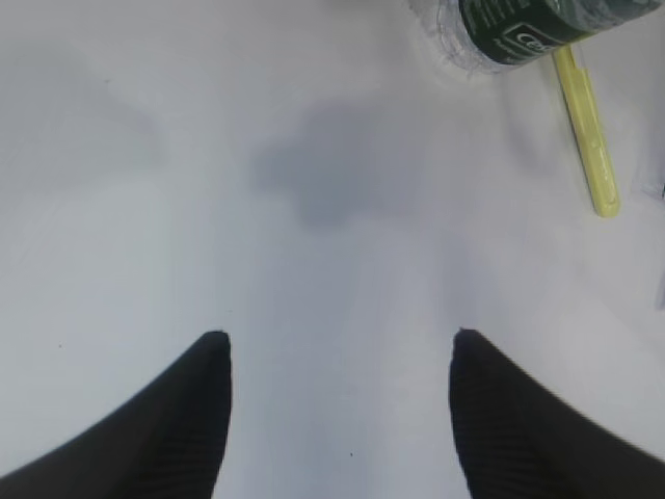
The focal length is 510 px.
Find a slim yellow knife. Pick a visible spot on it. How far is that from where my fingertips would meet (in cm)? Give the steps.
Where the fingertips would meet: pixel (342, 367), depth ≈ 12.0 cm
Slim yellow knife: pixel (576, 82), depth ≈ 29.1 cm
Ahead = object depth - fingertip depth = 29.1 - 12.0 = 17.1 cm
Right of the fingertips ≈ 13.5 cm
Down from the fingertips ≈ -11.6 cm
Total distance = sqrt(ahead^2 + right^2 + down^2) = sqrt(17.1^2 + 13.5^2 + (-11.6)^2) = 24.7 cm
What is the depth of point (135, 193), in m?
0.237
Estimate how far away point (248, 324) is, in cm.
25.4
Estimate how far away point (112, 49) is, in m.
0.231
